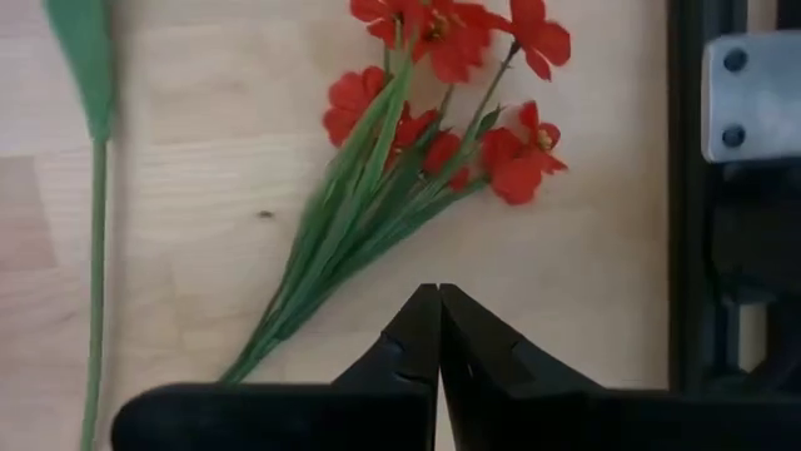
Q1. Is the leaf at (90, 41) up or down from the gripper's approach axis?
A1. up

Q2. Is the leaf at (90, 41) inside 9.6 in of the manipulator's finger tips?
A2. yes

